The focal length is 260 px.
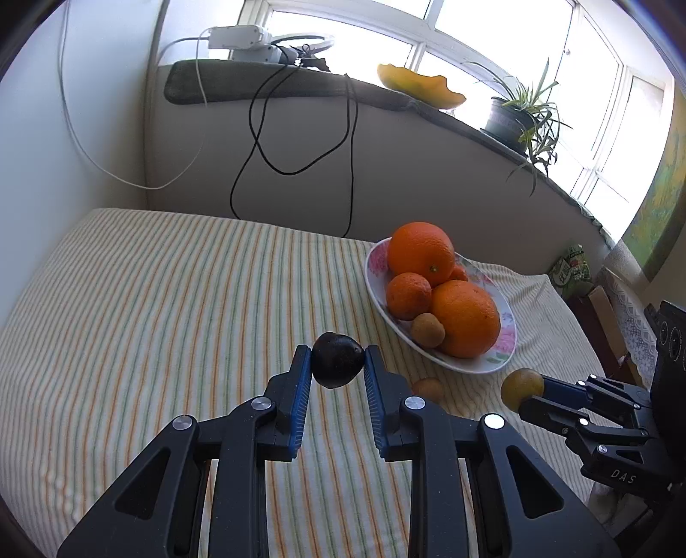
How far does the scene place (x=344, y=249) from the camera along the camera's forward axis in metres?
0.30

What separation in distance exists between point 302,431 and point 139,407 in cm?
12.6

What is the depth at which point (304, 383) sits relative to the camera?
9.6 centimetres

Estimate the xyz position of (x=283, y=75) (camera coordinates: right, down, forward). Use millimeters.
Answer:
(-84, -321, 304)

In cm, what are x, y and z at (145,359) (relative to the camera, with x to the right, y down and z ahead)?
(-13.6, 5.3, 14.5)

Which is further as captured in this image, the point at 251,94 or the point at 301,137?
the point at 301,137

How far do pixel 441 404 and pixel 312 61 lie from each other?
0.55 metres

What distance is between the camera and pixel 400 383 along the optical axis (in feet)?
0.30

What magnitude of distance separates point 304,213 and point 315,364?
419 millimetres

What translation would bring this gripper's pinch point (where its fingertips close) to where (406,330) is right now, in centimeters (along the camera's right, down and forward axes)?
(5.3, 0.0, 6.8)

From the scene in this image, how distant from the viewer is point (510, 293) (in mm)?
334

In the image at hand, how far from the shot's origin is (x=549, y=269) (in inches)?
27.42

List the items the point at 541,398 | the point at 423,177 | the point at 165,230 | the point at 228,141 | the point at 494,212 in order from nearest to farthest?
1. the point at 541,398
2. the point at 165,230
3. the point at 228,141
4. the point at 423,177
5. the point at 494,212

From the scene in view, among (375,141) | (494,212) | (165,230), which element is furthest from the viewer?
(494,212)

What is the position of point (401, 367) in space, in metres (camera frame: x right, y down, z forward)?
(0.052, 0.067, 0.204)

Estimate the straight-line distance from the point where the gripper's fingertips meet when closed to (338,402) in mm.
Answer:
60

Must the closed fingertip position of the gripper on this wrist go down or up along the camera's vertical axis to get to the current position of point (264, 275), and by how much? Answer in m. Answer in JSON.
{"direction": "up", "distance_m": 0.043}

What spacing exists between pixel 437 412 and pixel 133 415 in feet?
0.57

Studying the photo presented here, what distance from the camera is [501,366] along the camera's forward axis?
0.617 ft

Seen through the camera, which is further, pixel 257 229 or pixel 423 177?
pixel 423 177

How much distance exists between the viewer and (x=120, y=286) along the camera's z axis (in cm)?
17.5

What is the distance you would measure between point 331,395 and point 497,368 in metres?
0.14

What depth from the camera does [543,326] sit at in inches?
12.21

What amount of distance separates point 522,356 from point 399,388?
260mm

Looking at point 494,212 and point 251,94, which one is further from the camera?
point 494,212

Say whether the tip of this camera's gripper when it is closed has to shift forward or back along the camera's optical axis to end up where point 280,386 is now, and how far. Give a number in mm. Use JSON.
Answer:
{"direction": "back", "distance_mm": 42}

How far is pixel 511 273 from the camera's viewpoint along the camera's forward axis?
1.252 feet
